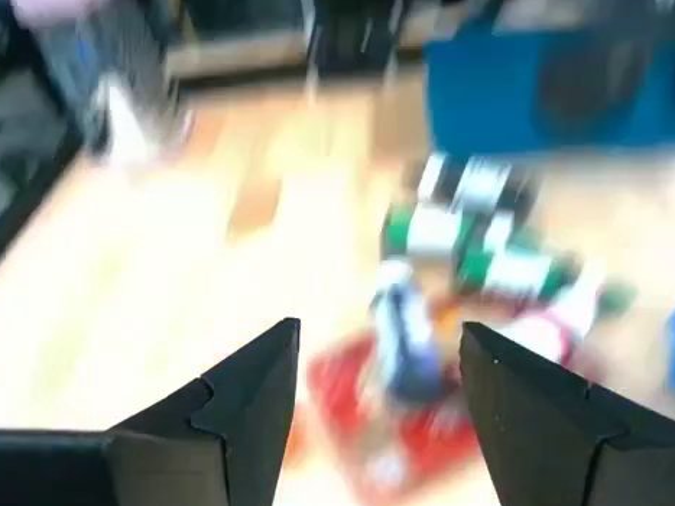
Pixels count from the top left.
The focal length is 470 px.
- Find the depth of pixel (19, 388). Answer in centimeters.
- Close to 35.3cm.
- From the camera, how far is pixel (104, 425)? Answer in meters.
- It's about 0.321m away.
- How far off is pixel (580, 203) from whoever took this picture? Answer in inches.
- The depth is 16.3in.
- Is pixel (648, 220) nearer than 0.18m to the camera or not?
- Nope
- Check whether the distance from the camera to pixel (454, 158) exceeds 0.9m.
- Nope
